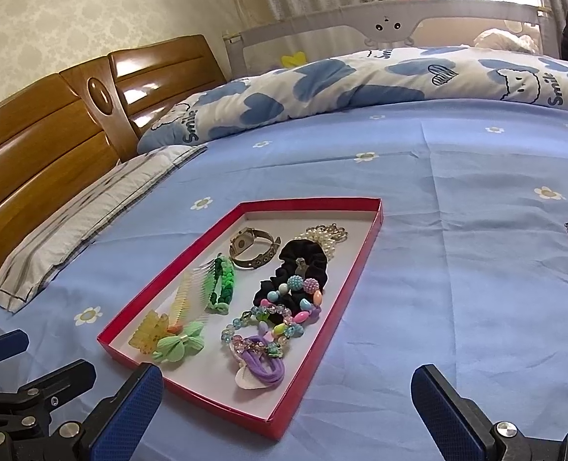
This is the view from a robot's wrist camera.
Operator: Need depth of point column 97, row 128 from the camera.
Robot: Around 1.02 m.
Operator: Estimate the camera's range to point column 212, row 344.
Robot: Somewhere near 0.25 m.
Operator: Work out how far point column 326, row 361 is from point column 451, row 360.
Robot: My estimate is 0.09 m.
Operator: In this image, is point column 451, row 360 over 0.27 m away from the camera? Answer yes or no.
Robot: no
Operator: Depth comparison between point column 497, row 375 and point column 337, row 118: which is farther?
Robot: point column 337, row 118
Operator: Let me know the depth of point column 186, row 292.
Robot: 0.31 m from the camera.
